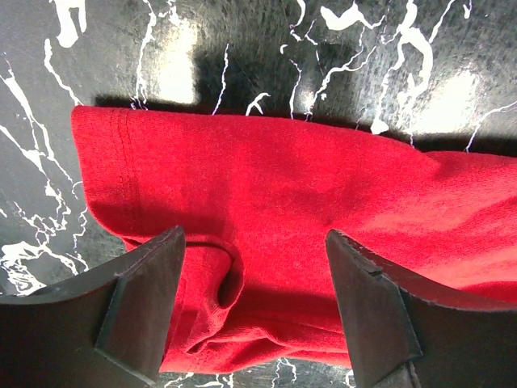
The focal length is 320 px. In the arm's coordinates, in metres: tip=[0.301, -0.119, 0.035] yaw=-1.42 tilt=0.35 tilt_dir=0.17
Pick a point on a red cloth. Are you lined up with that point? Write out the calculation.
Red cloth: pixel (255, 187)
Where the gripper would land: (256, 217)
Error right in the picture ≈ 0.000 m
Error up in the picture ≈ 0.017 m
Picture right, in the arm's axes = (cos(yaw), sin(yaw)) = (cos(-1.42), sin(-1.42)) = (0.150, -0.989)
Picture up, in the arm's axes = (-sin(yaw), cos(yaw)) = (0.989, 0.150)
Move = error right * picture right + error up * picture up = 0.000 * (0.150, -0.989) + 0.017 * (0.989, 0.150) = (0.017, 0.003) m
New position = tip + move = (0.301, -0.119) + (0.017, 0.003) = (0.318, -0.116) m
Distance to move = sqrt(0.017^2 + 0.003^2) = 0.017 m
Lined up (within 0.02 m)? 0.017 < 0.02, so yes
